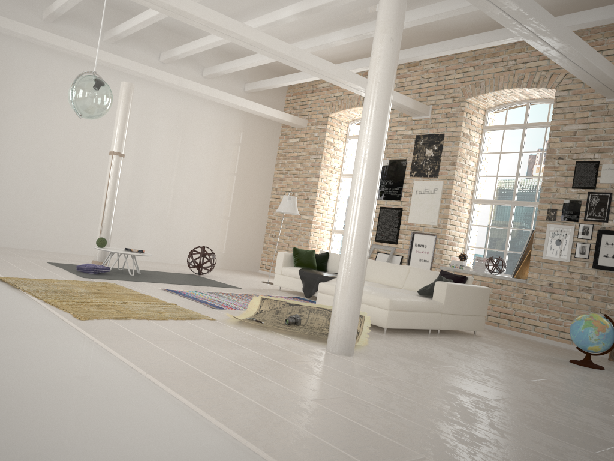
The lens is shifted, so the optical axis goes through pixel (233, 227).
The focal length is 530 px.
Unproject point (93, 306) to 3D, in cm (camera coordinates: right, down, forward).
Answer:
(-132, 74, 505)

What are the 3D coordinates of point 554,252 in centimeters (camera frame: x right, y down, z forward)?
(463, 36, 771)

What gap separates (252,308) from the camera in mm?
6168

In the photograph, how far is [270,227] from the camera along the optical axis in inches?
506

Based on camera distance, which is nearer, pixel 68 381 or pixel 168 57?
pixel 68 381

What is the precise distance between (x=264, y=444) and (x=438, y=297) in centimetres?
505

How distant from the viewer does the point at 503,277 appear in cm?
822

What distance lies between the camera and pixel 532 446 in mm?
2911

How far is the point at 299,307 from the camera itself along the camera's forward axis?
607 centimetres

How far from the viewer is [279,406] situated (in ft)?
9.63

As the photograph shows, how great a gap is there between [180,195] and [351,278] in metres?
7.36

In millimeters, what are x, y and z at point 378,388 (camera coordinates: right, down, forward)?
(992, 1097, 3648)

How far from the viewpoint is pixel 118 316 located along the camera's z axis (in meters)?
4.77

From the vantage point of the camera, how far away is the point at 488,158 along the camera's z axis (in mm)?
9408

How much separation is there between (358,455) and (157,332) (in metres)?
2.29

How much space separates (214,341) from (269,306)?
1917 millimetres

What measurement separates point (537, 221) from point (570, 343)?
178cm

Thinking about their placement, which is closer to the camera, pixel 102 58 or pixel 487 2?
pixel 487 2

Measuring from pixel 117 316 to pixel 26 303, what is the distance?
862 millimetres

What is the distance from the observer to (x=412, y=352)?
207 inches

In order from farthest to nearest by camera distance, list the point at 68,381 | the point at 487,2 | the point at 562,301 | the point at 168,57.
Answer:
the point at 168,57
the point at 562,301
the point at 487,2
the point at 68,381

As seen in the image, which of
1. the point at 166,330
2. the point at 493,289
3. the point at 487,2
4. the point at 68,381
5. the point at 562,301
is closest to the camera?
the point at 68,381

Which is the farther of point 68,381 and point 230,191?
point 230,191
